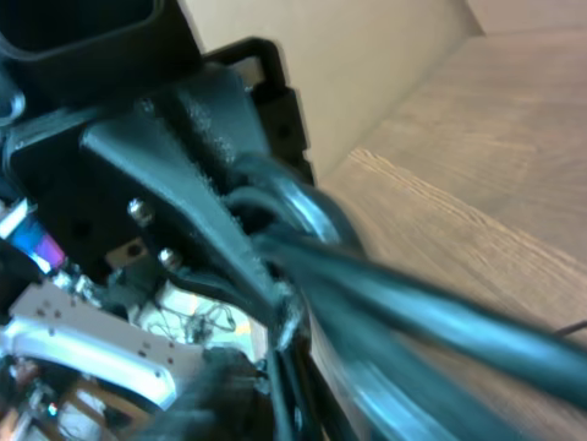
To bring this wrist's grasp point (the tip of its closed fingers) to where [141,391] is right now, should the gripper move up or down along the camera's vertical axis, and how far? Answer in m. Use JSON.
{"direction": "down", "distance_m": 0.143}

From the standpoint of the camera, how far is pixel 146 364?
41.4cm

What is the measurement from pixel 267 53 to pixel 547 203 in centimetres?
45.9

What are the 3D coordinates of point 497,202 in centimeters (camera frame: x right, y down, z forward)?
(28.0, -2.4, 53.3)

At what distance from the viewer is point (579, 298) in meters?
0.375

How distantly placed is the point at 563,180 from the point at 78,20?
0.542 meters

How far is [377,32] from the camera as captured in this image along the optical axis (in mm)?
923

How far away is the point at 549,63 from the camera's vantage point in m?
0.655

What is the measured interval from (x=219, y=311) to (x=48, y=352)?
252.1 centimetres

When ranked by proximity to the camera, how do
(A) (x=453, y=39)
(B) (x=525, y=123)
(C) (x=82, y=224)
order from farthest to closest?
(A) (x=453, y=39) > (B) (x=525, y=123) > (C) (x=82, y=224)

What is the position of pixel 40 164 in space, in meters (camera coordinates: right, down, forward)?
(-0.072, -0.016, 0.115)

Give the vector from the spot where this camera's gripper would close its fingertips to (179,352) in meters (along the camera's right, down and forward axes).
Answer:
(-0.129, 0.110, 0.345)

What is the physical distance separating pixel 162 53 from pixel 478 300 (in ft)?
1.452

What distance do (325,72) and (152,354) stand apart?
0.744 metres

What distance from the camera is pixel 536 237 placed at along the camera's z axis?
0.454 meters

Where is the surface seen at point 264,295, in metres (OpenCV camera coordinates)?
(-0.006, 0.016, 0.084)

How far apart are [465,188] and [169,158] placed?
0.579m

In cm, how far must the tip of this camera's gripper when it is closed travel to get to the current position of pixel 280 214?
3.7

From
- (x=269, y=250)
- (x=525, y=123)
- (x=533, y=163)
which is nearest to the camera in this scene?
(x=269, y=250)

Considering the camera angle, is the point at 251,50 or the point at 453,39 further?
the point at 453,39

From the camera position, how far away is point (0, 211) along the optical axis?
0.914ft

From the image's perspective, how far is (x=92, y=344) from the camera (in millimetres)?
401

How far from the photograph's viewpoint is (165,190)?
0.098 metres

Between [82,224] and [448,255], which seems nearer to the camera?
[82,224]

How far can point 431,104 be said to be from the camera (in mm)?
857

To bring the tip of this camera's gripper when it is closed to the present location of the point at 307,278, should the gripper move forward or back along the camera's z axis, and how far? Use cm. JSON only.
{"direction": "back", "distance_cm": 2.3}

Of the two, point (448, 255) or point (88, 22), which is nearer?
point (88, 22)
